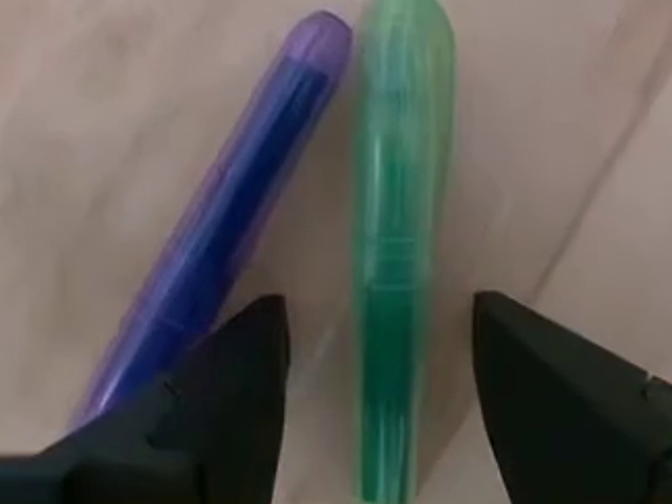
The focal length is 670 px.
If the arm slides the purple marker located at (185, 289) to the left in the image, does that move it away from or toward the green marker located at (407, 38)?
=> away from
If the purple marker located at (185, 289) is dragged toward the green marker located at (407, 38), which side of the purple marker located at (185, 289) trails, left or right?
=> left
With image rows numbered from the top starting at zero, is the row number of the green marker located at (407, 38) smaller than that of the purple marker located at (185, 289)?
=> yes
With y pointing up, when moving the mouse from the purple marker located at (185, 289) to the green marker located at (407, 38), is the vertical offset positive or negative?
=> positive
